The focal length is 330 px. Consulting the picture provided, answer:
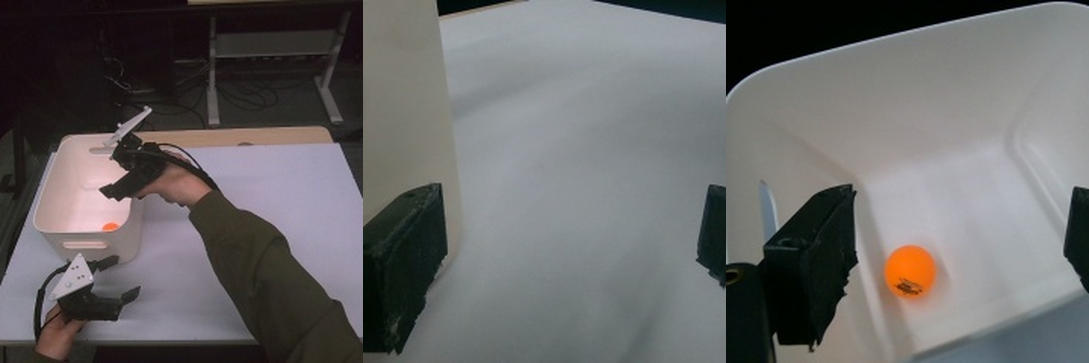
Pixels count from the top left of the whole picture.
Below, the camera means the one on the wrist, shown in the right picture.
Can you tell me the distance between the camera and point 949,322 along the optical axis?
0.846ft

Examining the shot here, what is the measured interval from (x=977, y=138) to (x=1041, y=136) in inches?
2.43

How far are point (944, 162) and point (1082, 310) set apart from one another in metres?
0.178

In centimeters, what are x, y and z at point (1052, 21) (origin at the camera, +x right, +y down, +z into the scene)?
(10.9, -12.1, 24.1)

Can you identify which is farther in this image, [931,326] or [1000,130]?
[1000,130]

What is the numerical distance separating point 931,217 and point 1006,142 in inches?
4.43

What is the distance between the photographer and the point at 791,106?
0.745ft

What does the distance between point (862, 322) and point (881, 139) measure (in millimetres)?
151

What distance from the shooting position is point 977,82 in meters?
0.272

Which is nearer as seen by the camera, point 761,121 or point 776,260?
point 776,260

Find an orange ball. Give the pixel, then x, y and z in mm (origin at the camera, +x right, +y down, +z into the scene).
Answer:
(911, 271), at (3, 66, 242)

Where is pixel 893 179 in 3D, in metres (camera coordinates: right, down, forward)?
(-0.014, -0.002, 0.324)

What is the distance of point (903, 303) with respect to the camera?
0.269 m

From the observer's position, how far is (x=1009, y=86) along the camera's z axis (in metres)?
0.284

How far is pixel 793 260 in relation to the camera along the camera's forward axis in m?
0.070

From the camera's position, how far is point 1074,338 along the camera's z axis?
0.247 metres

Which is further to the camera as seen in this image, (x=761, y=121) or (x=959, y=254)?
(x=959, y=254)

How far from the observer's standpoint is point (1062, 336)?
24.9 cm
